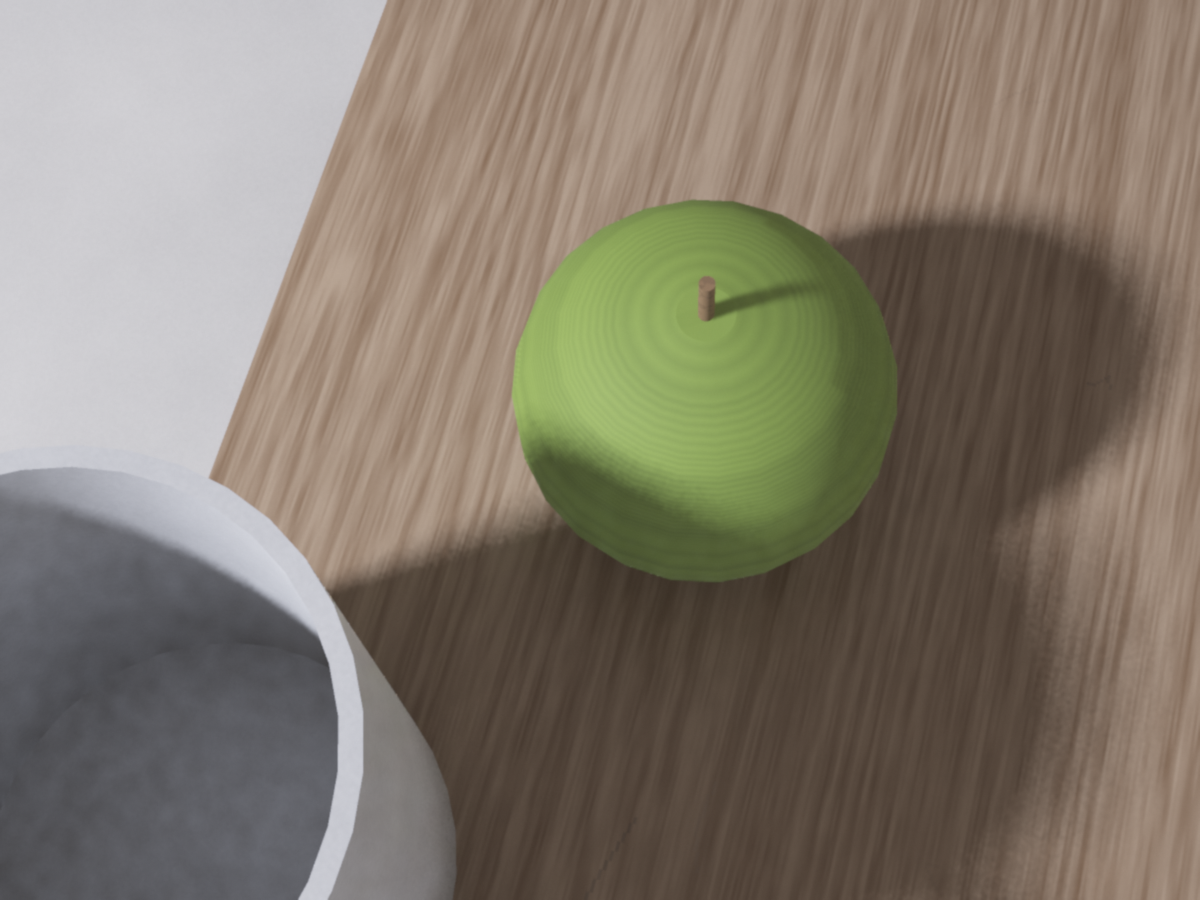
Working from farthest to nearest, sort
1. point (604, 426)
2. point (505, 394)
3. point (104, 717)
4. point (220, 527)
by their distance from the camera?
1. point (505, 394)
2. point (104, 717)
3. point (604, 426)
4. point (220, 527)

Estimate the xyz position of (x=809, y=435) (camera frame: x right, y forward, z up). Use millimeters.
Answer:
(32, 260, 2)

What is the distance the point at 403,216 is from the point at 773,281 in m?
0.10

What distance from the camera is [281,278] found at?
0.33 metres

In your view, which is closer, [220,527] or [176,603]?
[220,527]

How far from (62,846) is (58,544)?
0.07 meters

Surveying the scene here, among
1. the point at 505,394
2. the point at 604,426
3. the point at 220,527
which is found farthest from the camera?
the point at 505,394

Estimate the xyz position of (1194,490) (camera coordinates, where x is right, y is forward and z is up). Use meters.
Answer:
(0.106, 0.307, -0.007)

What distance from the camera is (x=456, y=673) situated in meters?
0.30

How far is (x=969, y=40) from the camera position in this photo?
344mm

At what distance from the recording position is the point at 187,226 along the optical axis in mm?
337

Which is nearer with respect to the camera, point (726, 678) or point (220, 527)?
point (220, 527)

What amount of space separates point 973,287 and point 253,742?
156 millimetres

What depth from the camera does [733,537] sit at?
26.5 centimetres

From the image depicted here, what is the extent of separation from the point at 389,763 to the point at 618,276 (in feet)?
0.28

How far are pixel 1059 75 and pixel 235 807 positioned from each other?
0.687 feet

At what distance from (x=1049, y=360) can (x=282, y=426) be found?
0.14 m

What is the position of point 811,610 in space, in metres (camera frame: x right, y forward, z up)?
(0.037, 0.302, -0.028)

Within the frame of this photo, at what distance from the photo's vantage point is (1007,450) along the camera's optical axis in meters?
0.31

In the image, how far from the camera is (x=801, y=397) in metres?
0.26

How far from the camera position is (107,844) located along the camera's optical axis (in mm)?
289

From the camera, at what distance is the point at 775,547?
0.27 m
